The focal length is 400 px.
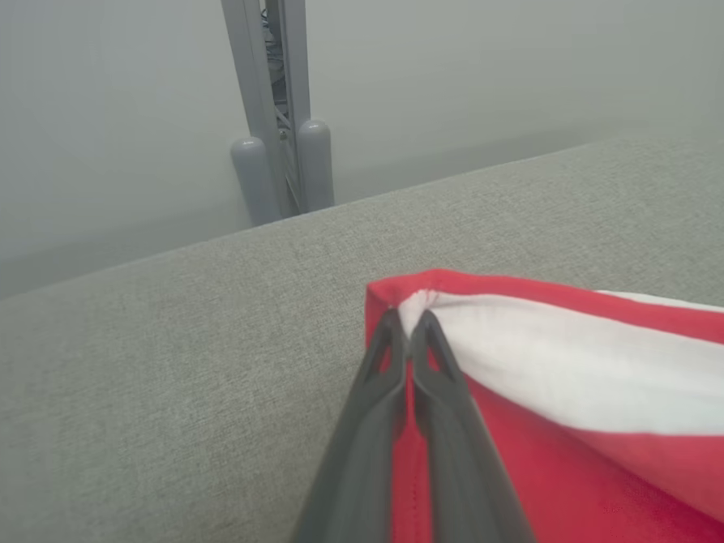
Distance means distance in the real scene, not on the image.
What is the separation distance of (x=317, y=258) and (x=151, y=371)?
0.294 ft

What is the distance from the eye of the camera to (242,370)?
0.565 ft

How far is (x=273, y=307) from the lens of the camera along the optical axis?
0.193 metres

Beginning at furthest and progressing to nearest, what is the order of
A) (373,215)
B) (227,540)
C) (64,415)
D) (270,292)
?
(373,215) → (270,292) → (64,415) → (227,540)

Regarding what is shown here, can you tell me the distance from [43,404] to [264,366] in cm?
8.2

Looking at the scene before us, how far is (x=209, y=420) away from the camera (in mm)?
159

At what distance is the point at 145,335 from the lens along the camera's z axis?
18.2cm

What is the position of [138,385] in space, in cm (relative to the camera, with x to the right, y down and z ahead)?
(-8.8, 4.6, 16.7)

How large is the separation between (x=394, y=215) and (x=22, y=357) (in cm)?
18.4

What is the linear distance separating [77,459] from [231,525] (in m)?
0.061

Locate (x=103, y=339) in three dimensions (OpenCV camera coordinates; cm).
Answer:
(-10.9, 2.9, 18.1)

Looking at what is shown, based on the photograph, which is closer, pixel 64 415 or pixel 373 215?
pixel 64 415

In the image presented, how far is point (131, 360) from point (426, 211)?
0.167 m

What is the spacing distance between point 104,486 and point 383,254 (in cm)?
15.1

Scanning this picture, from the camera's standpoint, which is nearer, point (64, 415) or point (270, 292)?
point (64, 415)

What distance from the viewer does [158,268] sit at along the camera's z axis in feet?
0.682

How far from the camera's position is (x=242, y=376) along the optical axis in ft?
0.559

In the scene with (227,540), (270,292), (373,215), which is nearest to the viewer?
(227,540)

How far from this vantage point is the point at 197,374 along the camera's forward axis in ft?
0.559

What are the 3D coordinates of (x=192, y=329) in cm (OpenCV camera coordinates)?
(-7.3, 2.6, 18.4)

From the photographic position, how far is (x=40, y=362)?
0.173 meters

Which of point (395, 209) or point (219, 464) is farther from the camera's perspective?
point (395, 209)

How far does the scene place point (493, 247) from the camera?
0.730ft
